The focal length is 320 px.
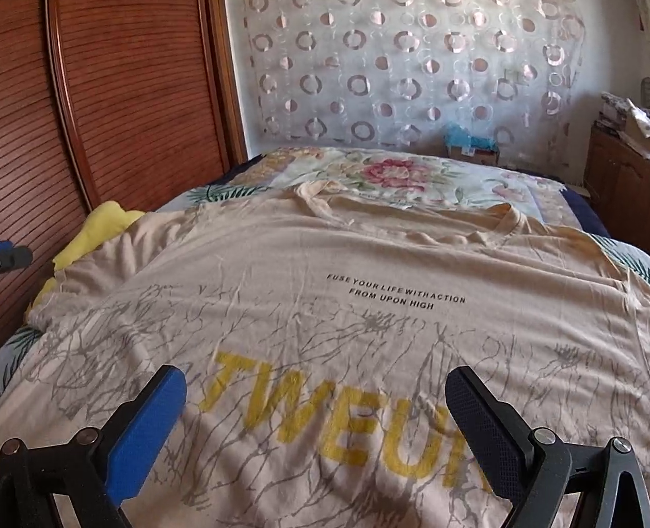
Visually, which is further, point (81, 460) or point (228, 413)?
point (228, 413)

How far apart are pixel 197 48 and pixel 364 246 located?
4.180 feet

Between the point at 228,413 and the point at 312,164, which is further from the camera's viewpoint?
the point at 312,164

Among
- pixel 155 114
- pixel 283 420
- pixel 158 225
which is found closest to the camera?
pixel 283 420

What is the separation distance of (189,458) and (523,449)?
0.16 metres

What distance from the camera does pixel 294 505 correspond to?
0.12 m

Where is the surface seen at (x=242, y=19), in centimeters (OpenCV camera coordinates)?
(-55.2, -171.9, 176.5)

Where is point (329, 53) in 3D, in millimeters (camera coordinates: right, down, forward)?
(38, -1336, 1765)

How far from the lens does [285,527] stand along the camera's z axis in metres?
0.11

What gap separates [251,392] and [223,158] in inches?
54.59

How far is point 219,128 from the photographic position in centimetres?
131.2

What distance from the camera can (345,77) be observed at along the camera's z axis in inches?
71.92

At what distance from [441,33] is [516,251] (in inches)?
72.95

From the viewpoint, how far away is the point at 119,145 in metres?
0.85

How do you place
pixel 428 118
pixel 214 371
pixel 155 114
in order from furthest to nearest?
pixel 428 118, pixel 155 114, pixel 214 371

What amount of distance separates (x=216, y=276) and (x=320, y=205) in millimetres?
154

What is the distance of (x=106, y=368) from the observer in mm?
204

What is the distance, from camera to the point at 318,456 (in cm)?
14.5

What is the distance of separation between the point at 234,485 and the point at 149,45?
1.27 meters

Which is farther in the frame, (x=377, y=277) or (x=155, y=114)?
(x=155, y=114)

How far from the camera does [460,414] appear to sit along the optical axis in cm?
9.6

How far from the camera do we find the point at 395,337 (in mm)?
213

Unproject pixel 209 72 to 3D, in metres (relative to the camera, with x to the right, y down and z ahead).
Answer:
(-0.480, -0.822, 1.158)
